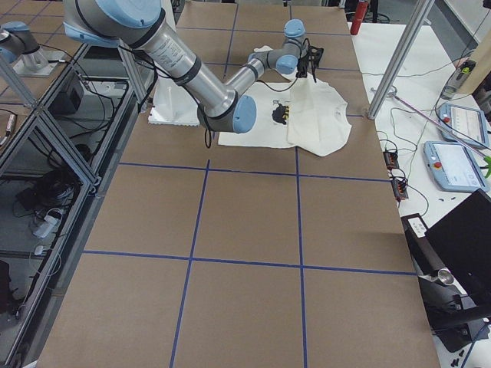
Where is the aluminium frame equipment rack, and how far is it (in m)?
(60, 154), 1.816 m
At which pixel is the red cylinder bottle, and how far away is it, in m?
(360, 12), 1.985 m
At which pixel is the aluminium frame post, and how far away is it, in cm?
(420, 14), 101.8 cm
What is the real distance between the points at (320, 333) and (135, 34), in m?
0.966
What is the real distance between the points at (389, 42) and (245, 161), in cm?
156.7
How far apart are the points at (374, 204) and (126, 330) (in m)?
1.016
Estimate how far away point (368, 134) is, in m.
1.390
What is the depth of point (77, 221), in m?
1.995
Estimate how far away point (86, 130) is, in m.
2.428
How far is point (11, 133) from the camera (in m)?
1.420
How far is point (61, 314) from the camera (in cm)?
92.1
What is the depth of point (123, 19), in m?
0.551
